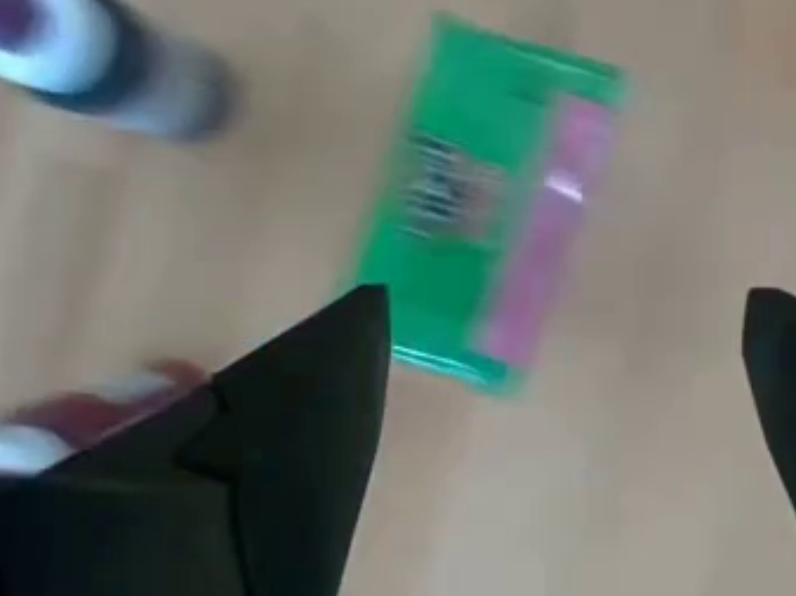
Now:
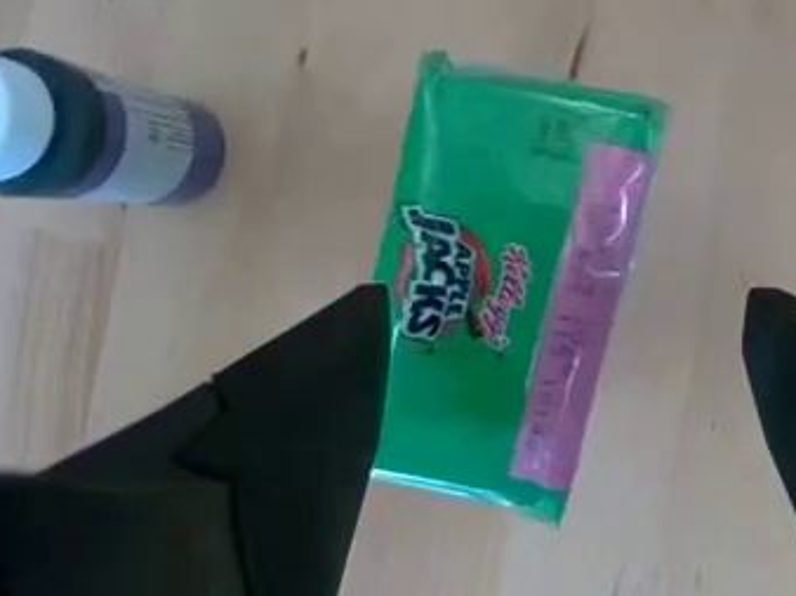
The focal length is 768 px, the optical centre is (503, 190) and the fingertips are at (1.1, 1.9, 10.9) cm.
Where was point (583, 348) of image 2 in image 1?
[545, 254]
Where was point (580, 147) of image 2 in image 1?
[555, 96]
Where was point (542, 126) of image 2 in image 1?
[527, 76]
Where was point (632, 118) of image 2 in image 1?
[600, 80]
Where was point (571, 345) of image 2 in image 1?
[536, 250]
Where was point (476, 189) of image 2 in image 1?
[471, 120]
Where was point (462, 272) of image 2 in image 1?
[455, 184]
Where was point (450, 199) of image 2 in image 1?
[450, 125]
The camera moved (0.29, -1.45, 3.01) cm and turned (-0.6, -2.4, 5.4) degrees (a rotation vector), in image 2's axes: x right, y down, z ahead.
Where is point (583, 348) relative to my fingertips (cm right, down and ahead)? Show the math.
Same point in image 1: (545, 254)
Lens distortion: small
With the camera's turn undone = (545, 254) rotated by (0.6, 2.4, -5.4) degrees = (583, 240)
Shift in y = 240 - 348 = -108 px
Pixels from centre = 240 - 190 = 50 px
Depth = (focal length * move down - pixels from centre * move ahead) / shift = (768 * (-1.45) - 50 * 3.01) / (-108) = (-1113.6 - 150.5) / (-108) = -1264.1 / (-108) = 11.7 cm
Right of the camera = (x - centre x) * depth / focal length = (583 - 503) * 11.7 / 768 = 1.2 cm
Down from the camera = (y - centre y) * depth / focal length = (348 - 190) * 11.7 / 768 = 2.4 cm
Offset = (right, down, depth) - fingertips = (1.2, 2.4, 11.7) - (1.1, 1.9, 10.9) = (0.1, 0.5, 0.8) cm
Between the fingers? maybe
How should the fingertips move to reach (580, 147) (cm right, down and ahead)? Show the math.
Same point in image 1: (555, 96)
Lens distortion: small
With the camera's turn undone = (555, 96) rotated by (0.6, 2.4, -5.4) degrees = (578, 81)
Shift in y = 81 - 147 = -66 px
Pixels from centre = 81 - 190 = -109 px
Depth = (focal length * move down - pixels from centre * move ahead) / shift = (768 * (-1.45) - (-109) * 3.01) / (-66) = (-1113.6 - (-328.09)) / (-66) = -785.51 / (-66) = 11.9 cm
Right of the camera = (x - centre x) * depth / focal length = (580 - 503) * 11.9 / 768 = 1.2 cm
Down from the camera = (y - centre y) * depth / focal length = (147 - 190) * 11.9 / 768 = -0.7 cm
Offset = (right, down, depth) - fingertips = (1.2, -0.7, 11.9) - (1.1, 1.9, 10.9) = (0.1, -2.6, 1.0) cm
Between the fingers? no
